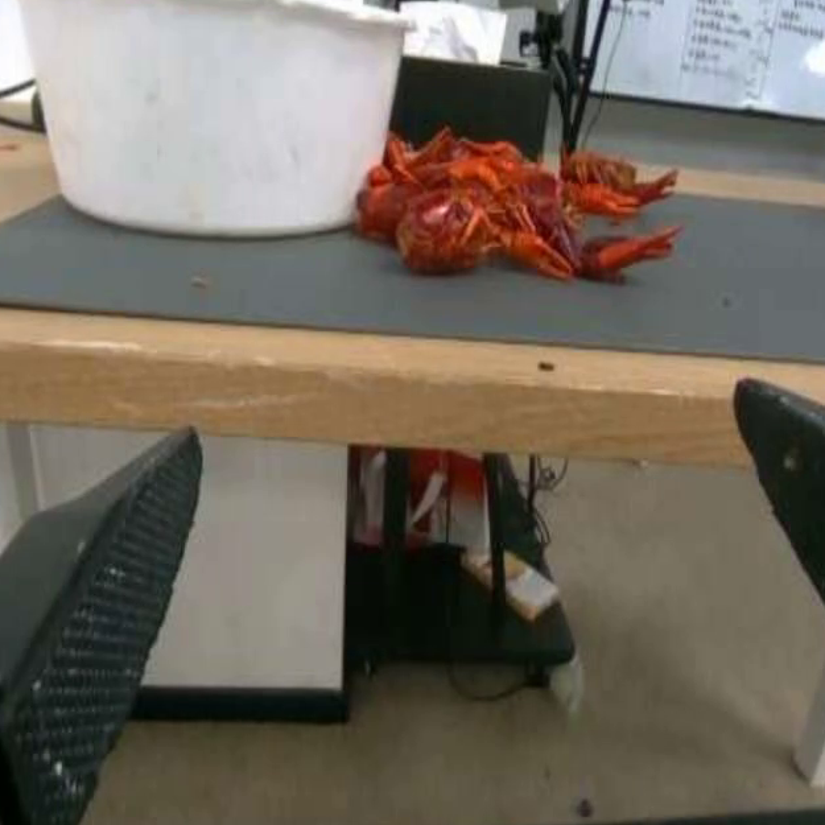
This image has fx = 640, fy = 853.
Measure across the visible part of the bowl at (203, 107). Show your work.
True span ≈ 18.3 cm
Edge pixels: (37, 88), (387, 129)
Apparent span = √((387 - 37)² + (129 - 88)²) = 352 px
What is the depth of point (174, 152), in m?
0.307
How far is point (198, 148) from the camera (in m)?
0.307
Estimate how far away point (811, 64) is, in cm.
262.9
